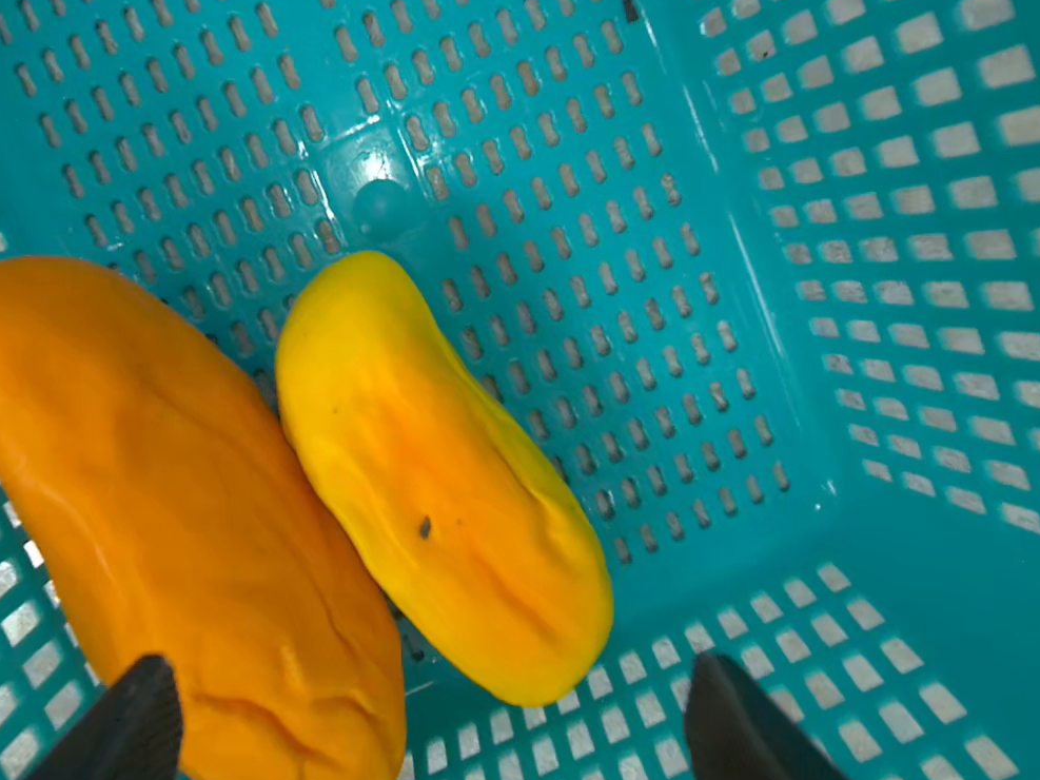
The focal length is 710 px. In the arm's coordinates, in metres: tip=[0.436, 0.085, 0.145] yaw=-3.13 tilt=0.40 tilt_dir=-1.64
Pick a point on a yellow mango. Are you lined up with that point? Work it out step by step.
Yellow mango: pixel (437, 489)
Where the gripper would land: (437, 483)
Gap right in the image ~ 0.000 m
Gap up in the image ~ -0.001 m
Image right, in the arm's axes = (cos(yaw), sin(yaw)) = (cos(-3.13), sin(-3.13)) = (-1.000, -0.012)
Image up, in the arm's axes = (-sin(yaw), cos(yaw)) = (0.012, -1.000)
Move = gap right * image right + gap up * image up = 0.000 * (-1.000, -0.012) + (-0.001) * (0.012, -1.000) = (0.000, 0.001) m
Goal = tip + move = (0.436, 0.085) + (0.000, 0.001) = (0.436, 0.086) m
Length of the move = sqrt(0.000**2 + 0.001**2) = 0.001 m
Lined up (within 0.02 m)? 0.001 < 0.02, so yes
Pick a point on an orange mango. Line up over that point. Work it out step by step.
Orange mango: pixel (179, 531)
Where the gripper would land: (437, 483)
Gap right in the image ~ -0.057 m
Gap up in the image ~ -0.003 m
Image right, in the arm's axes = (cos(yaw), sin(yaw)) = (cos(-3.13), sin(-3.13)) = (-1.000, -0.012)
Image up, in the arm's axes = (-sin(yaw), cos(yaw)) = (0.012, -1.000)
Move = gap right * image right + gap up * image up = -0.057 * (-1.000, -0.012) + (-0.003) * (0.012, -1.000) = (0.057, 0.004) m
Goal = tip + move = (0.436, 0.085) + (0.057, 0.004) = (0.493, 0.089) m
Length of the move = sqrt(0.057**2 + 0.004**2) = 0.057 m
Lined up to begin with (within 0.02 m)? 0.057 >= 0.02, so no
